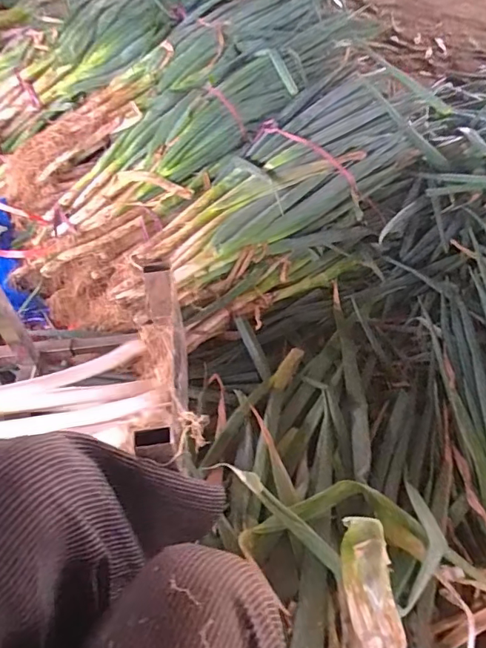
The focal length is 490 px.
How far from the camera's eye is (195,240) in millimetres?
993

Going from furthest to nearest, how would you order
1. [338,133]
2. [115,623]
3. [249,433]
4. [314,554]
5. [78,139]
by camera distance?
[78,139]
[338,133]
[249,433]
[314,554]
[115,623]

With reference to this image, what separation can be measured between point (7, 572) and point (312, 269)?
856 millimetres

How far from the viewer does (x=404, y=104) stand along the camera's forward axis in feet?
3.863

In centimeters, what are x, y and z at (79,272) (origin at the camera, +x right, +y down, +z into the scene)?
(-33.8, -10.7, 101.3)

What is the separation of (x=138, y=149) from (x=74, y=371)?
66.8 centimetres

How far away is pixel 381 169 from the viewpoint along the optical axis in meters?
1.136

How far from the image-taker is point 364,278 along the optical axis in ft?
3.666

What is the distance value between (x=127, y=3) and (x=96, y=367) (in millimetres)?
1088

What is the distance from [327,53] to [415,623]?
122.8 cm

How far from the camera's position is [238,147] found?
1.157m

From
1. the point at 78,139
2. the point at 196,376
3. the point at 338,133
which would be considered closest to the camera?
the point at 196,376

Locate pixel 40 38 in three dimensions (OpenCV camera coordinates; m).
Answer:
(-0.554, -0.782, 1.338)

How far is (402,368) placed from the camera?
0.966 metres

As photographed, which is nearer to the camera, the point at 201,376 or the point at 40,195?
the point at 201,376

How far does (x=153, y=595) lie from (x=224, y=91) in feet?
3.592

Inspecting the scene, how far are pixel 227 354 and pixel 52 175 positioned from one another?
0.632 m

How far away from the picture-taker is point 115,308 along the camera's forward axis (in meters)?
0.945

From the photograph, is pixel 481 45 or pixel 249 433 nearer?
pixel 249 433

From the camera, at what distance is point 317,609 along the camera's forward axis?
600 millimetres

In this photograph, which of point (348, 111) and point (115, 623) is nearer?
point (115, 623)

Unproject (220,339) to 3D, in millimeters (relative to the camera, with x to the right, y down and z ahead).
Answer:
(-48, 32, 1039)

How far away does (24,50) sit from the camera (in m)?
1.351
